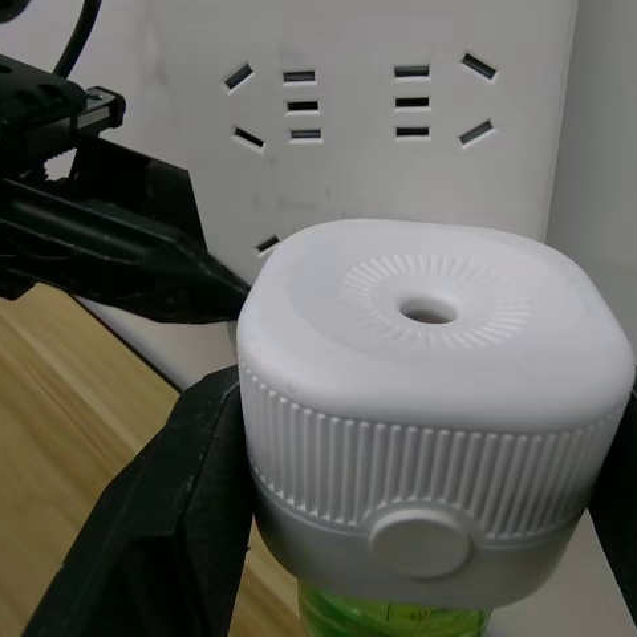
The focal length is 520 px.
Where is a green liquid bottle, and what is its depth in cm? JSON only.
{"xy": [331, 616], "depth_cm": 9.1}
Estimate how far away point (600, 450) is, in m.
0.069
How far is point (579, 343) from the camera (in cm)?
7.1
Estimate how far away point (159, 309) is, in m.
0.124
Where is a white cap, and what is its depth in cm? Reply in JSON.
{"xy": [437, 372], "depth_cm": 6.4}
